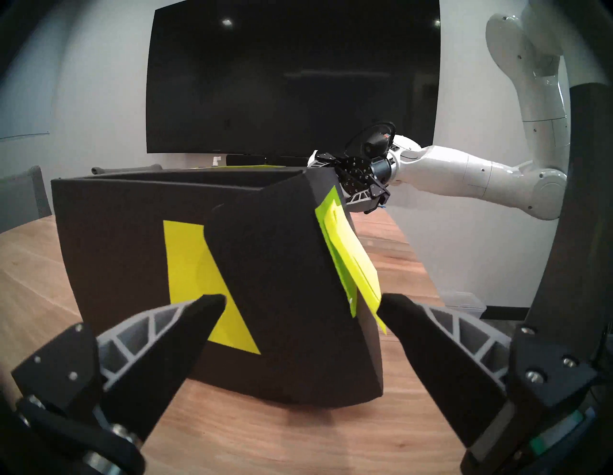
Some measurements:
From this vantage point, how far off is point x=216, y=364? Report lengths in m. Tell me briefly. 0.156 m, roughly.
how far apart point x=182, y=203 and point x=376, y=94
Report lengths in m. Tell me briefly. About 1.234 m.
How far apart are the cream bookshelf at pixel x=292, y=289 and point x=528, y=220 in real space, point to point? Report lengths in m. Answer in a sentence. I can't see the cream bookshelf here.
am i right that the neon yellow-green label at pixel x=195, y=272 is further from camera than point x=268, y=66
Yes or no? No
